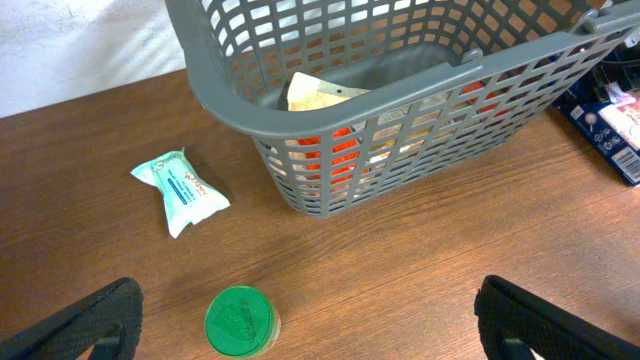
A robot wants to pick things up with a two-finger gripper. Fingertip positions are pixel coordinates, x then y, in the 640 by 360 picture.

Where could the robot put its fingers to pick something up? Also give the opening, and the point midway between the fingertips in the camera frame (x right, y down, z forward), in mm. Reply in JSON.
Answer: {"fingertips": [[160, 207], [208, 176]], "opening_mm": 80, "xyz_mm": [-197, 16, 471]}

